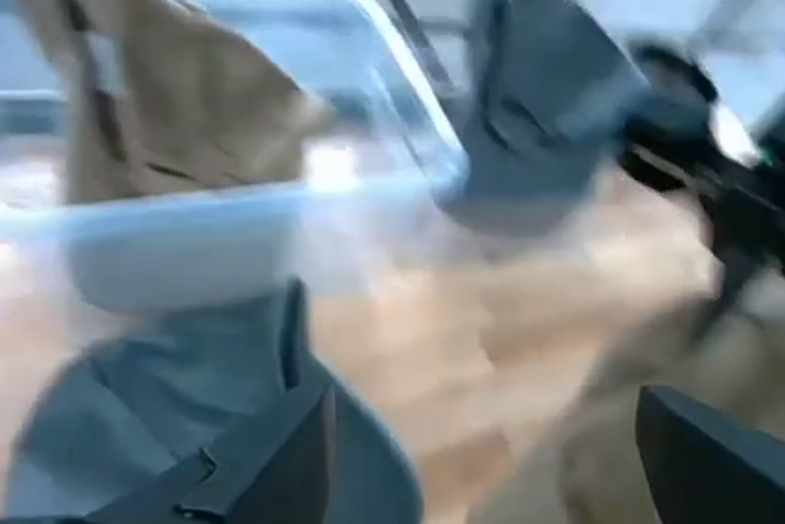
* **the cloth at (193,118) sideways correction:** 190 millimetres left
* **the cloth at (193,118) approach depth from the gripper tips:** 332 millimetres
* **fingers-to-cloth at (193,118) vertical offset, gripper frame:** 41 millimetres up
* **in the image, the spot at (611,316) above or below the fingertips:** above
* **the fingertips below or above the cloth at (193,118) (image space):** below
